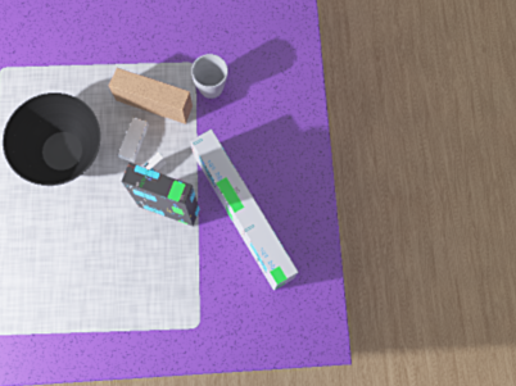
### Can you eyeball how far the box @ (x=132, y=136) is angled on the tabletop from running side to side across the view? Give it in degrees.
71 deg

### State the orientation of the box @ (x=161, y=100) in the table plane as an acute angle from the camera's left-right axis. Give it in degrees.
19 deg

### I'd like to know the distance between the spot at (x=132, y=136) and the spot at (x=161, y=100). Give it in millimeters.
84 millimetres

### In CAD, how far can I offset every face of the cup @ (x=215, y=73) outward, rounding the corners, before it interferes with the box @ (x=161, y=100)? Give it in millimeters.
17 millimetres

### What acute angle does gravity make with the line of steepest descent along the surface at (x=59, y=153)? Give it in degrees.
90 deg

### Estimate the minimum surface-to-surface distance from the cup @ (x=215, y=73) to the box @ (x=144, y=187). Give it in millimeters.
175 millimetres

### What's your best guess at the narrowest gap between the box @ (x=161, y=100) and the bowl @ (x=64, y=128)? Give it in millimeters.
46 millimetres

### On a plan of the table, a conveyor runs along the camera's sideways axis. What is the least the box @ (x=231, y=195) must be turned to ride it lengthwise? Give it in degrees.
59 deg

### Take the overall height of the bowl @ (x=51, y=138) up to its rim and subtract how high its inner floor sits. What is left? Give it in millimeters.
70 millimetres

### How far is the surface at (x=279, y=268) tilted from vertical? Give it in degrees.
90 deg

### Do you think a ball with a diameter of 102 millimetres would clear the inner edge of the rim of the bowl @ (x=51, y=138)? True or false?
True

